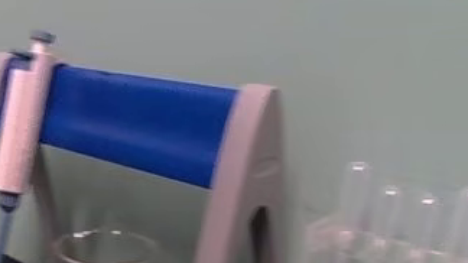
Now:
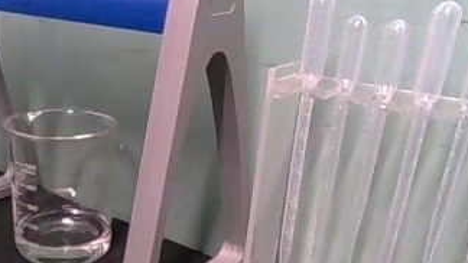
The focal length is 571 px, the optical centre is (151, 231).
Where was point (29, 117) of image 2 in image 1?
[77, 237]
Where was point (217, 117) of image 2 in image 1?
[256, 257]
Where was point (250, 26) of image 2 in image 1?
[288, 172]
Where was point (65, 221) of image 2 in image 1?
out of view
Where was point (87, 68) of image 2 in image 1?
[132, 190]
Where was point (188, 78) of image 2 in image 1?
[233, 233]
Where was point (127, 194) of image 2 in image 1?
out of view
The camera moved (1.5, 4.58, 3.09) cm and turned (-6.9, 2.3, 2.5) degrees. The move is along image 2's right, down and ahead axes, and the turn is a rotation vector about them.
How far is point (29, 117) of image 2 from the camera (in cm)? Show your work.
In image 1: (77, 237)
Lens distortion: small
With the camera's turn undone = (77, 237) rotated by (6.9, -2.3, -2.5) degrees = (52, 172)
Disparity in y = 172 - 117 = 55 px
Pixels from centre = 172 - 231 = -59 px
Depth = (focal length * move down - pixels from centre * move ahead) / disparity = (571 * 4.58 - (-59) * 3.09) / 55 = (2615.18 - (-182.31)) / 55 = 2797.49 / 55 = 50.9 cm
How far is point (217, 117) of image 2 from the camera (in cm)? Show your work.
In image 1: (256, 257)
Lens distortion: small
With the camera's turn undone = (256, 257) rotated by (6.9, -2.3, -2.5) degrees = (232, 184)
Disparity in y = 184 - 117 = 67 px
Pixels from centre = 184 - 231 = -47 px
Depth = (focal length * move down - pixels from centre * move ahead) / disparity = (571 * 4.58 - (-47) * 3.09) / 67 = (2615.18 - (-145.23)) / 67 = 2760.41 / 67 = 41.2 cm
